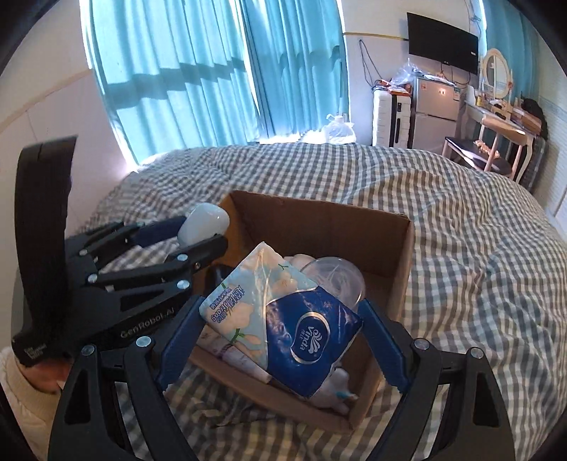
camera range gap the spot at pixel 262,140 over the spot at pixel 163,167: 161 centimeters.
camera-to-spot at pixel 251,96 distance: 180 centimeters.
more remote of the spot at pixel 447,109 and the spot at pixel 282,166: The spot at pixel 447,109.
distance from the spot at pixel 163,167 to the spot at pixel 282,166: 36 centimeters.
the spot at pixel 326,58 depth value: 151 centimeters.
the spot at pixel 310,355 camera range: 9 centimeters.
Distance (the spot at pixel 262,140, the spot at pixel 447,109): 184 centimeters.
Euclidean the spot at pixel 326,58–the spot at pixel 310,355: 228 centimeters.
